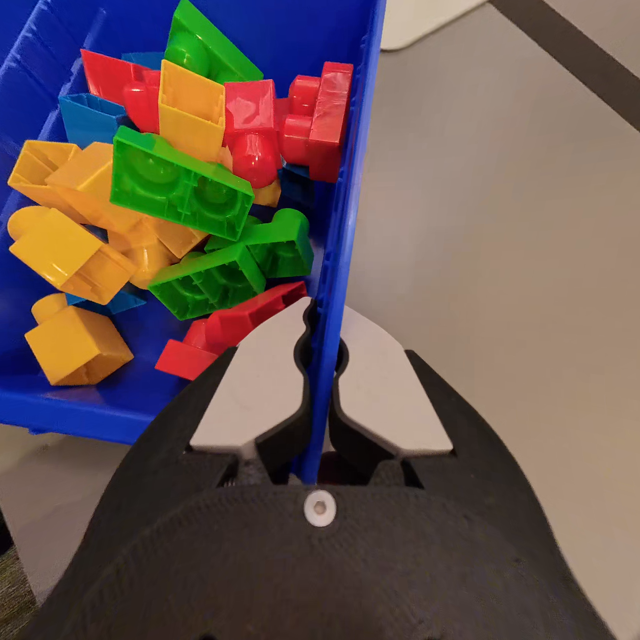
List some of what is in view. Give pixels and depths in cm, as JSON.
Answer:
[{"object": "grey table", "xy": [485, 242], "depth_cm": 21.3}]

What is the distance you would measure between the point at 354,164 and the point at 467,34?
0.297 meters

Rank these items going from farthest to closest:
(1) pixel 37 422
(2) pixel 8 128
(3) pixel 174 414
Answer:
1. (2) pixel 8 128
2. (1) pixel 37 422
3. (3) pixel 174 414

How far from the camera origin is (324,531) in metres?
0.047

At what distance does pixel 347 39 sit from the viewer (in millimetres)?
187

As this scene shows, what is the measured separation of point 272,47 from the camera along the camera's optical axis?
0.649 feet

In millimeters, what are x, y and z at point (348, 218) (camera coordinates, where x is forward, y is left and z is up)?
(103, -11, 39)

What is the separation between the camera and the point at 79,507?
17.2 cm

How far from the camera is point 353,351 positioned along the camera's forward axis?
0.095m

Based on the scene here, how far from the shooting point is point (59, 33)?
0.548ft

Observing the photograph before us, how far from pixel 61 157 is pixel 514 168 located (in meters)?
0.323

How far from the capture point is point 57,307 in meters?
0.166

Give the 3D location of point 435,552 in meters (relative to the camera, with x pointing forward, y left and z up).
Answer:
(0.045, -0.019, -0.039)

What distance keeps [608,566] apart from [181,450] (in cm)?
26.0

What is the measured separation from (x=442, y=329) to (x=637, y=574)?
0.598 feet

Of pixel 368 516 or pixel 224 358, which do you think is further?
pixel 224 358

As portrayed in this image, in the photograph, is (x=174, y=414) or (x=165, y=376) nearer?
(x=174, y=414)

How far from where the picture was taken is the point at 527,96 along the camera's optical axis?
245mm
